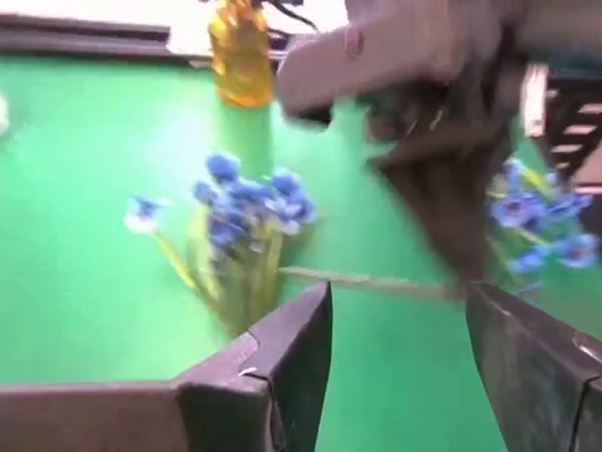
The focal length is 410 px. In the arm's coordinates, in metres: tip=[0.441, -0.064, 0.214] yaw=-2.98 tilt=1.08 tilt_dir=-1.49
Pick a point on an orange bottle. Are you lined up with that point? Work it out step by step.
Orange bottle: at (240, 57)
Spot straight below the gripper: below the picture
Offset right in the picture ≈ -0.123 m
Offset up in the picture ≈ 0.363 m
Picture right, in the arm's axes = (cos(yaw), sin(yaw)) = (cos(-2.98), sin(-2.98)) = (-0.987, -0.161)
Picture up, in the arm's axes = (-sin(yaw), cos(yaw)) = (0.161, -0.987)
Move = offset right * picture right + offset up * picture up = -0.123 * (-0.987, -0.161) + 0.363 * (0.161, -0.987) = (0.180, -0.338) m
Goal = tip + move = (0.441, -0.064) + (0.180, -0.338) = (0.621, -0.402) m
Distance to move = sqrt(0.180^2 + (-0.338)^2) = 0.383 m
Lined up (within 0.02 m)? 0.383 >= 0.02, so no
